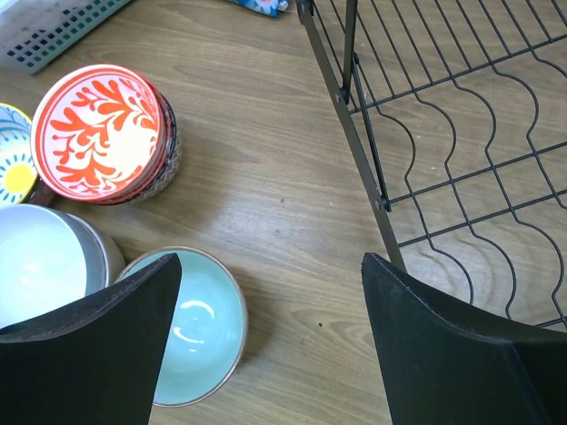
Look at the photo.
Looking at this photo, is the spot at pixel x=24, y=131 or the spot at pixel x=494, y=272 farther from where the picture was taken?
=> The spot at pixel x=24, y=131.
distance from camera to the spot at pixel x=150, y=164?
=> 28.1 centimeters.
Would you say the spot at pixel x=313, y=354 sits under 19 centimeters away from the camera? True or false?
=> False.
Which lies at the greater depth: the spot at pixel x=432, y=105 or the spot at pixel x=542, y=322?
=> The spot at pixel x=432, y=105.
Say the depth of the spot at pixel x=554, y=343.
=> 4.3 centimeters.
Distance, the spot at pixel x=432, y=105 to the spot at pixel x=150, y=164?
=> 26.0 centimeters.
